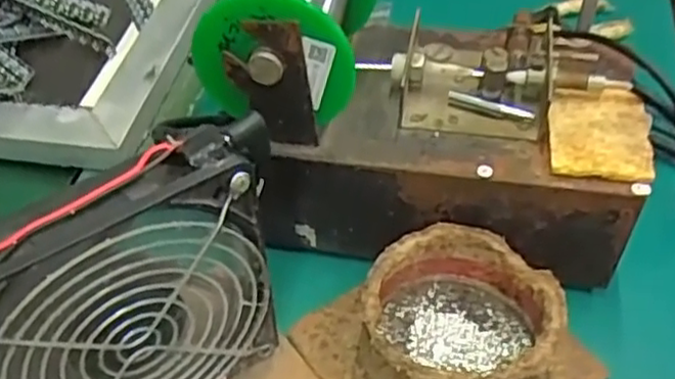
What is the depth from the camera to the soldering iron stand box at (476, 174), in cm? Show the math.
Edge pixels: (275, 143), (649, 194)
True size parallel to the image plane ≈ 19.0 cm
Apparent size = sqrt((649 - 275)^2 + (194 - 143)^2) = 377 px
Focal length ≈ 710 px
Depth = focal length * true size / apparent size = 710 * 19.0 / 377 = 35.8 cm
